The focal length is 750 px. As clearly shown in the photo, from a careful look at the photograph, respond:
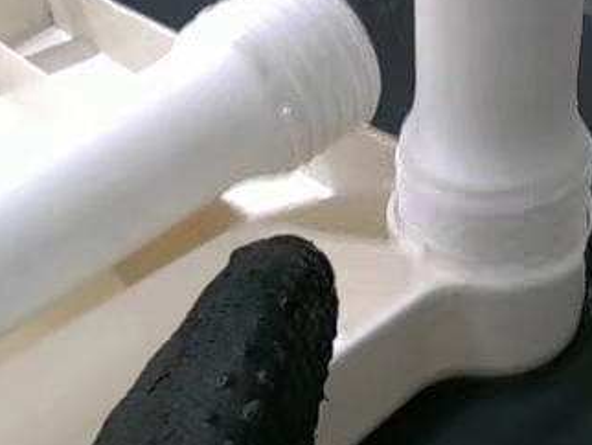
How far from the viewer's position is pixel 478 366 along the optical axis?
230mm

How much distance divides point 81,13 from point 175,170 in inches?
10.16

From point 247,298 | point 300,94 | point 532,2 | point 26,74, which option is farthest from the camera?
point 26,74

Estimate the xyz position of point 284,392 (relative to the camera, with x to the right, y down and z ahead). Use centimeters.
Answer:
(-0.1, 1.6, 7.3)

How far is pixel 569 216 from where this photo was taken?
209mm

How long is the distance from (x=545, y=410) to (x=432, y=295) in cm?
4.8

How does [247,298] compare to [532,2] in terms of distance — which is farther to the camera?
[532,2]

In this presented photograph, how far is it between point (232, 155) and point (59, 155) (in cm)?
4.6

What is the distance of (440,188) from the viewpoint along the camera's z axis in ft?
0.687

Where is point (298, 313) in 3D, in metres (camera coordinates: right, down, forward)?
(0.001, 0.010, 0.083)

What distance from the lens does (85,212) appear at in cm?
20.8

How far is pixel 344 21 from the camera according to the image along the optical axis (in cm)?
23.5

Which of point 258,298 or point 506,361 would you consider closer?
point 258,298

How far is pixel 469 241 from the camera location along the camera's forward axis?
0.693 ft

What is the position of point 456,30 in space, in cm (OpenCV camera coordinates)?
(4.1, -4.9, 18.7)

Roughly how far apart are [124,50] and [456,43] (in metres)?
0.268

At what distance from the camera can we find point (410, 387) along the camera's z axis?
0.719ft

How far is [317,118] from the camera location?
0.237 m

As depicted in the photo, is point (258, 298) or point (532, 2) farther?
point (532, 2)

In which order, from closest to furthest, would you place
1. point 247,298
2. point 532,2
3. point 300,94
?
1. point 247,298
2. point 532,2
3. point 300,94

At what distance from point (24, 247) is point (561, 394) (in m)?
0.153

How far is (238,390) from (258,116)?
0.540 ft

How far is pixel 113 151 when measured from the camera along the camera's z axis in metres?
0.209
